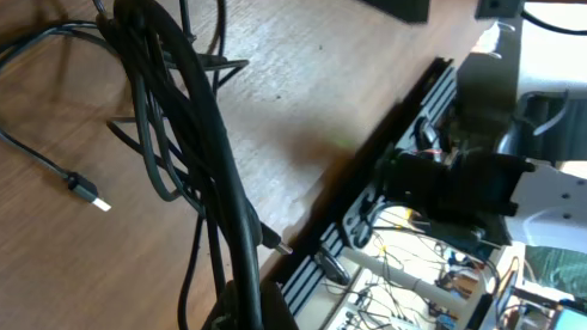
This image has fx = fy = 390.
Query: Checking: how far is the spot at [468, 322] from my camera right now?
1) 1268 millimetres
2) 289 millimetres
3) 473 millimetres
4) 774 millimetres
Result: 1
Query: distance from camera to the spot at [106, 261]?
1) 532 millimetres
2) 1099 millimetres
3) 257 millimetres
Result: 3
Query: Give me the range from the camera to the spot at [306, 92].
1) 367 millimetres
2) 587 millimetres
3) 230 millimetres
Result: 1
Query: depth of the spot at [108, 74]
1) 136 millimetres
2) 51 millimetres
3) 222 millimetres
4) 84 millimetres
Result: 3
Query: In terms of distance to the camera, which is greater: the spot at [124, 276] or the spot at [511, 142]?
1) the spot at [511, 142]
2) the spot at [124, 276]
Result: 1
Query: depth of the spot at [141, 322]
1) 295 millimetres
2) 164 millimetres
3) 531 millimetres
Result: 1
